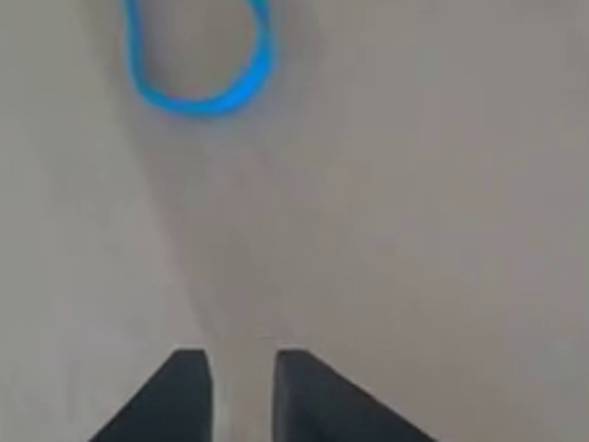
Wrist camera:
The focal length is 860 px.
- please estimate depth for the spot at pixel [280, 32]
- Roughly 193 mm.
- please estimate depth for the spot at pixel [214, 51]
- Roughly 195 mm.
- please estimate depth for the spot at pixel [156, 330]
- Roughly 184 mm.
- please estimate depth for the spot at pixel [306, 364]
- Roughly 101 mm.
- please estimate depth for the spot at pixel [285, 335]
- Roughly 179 mm.
